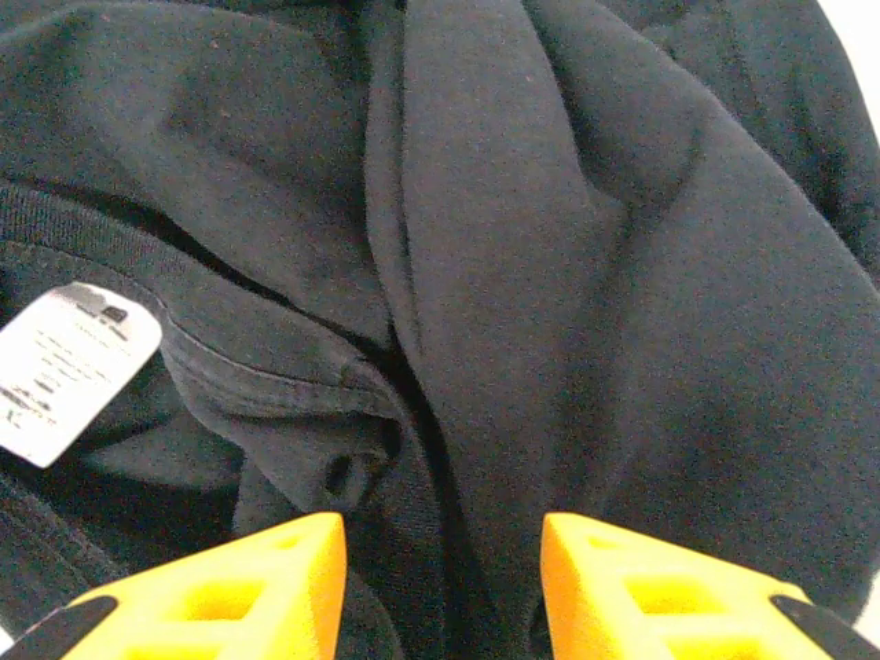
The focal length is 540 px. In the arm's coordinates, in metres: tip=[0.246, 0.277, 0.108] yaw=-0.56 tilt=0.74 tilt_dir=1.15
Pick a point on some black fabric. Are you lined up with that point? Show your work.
Black fabric: pixel (484, 267)
Going straight down, the gripper lands at: (459, 529)
Gap right in the picture ≈ 0.008 m
Gap up in the picture ≈ 0.053 m
Picture right, in the arm's axes = (cos(yaw), sin(yaw)) = (cos(-0.56), sin(-0.56)) = (0.847, -0.531)
Picture up, in the arm's axes = (-sin(yaw), cos(yaw)) = (0.531, 0.847)
Move = gap right · picture right + gap up · picture up = 0.008 · (0.847, -0.531) + 0.053 · (0.531, 0.847) = (0.035, 0.041) m
Goal = tip + move = (0.246, 0.277) + (0.035, 0.041) = (0.281, 0.318) m
Distance to move = √(0.035² + 0.041²) = 0.054 m
Lined up (within 0.02 m)? 0.054 ≥ 0.02, so no
